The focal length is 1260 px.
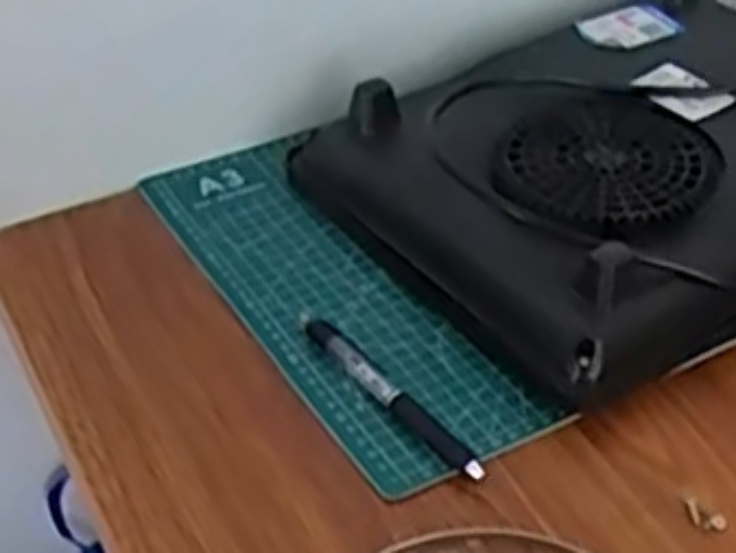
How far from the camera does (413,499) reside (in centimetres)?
59.4

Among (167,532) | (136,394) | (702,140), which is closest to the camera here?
(167,532)

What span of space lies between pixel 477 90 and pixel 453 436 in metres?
0.232

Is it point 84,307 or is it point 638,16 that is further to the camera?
point 638,16

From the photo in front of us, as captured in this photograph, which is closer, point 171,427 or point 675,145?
point 171,427

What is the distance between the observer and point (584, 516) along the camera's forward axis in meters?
0.584

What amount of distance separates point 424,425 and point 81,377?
0.191 meters

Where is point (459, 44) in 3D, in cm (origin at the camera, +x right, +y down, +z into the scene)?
(6.7, -16.7, 91.3)

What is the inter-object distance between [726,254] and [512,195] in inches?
4.77

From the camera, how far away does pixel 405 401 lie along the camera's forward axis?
2.061 feet

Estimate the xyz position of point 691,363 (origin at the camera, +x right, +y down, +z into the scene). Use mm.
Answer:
(169, 46, 651)

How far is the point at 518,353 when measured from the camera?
65.8cm

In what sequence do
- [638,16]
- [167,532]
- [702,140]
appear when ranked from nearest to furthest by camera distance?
[167,532], [702,140], [638,16]

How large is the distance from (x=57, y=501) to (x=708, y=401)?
0.529 meters

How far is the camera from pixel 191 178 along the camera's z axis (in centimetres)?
81.5

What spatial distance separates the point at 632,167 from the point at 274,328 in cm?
21.9

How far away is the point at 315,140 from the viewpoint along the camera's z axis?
31.36 inches

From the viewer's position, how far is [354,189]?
75.4cm

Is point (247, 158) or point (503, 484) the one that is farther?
point (247, 158)

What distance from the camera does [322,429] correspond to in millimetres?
639

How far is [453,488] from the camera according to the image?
0.594 meters

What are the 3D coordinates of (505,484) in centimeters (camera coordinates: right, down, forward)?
(6.5, 9.8, 59.6)
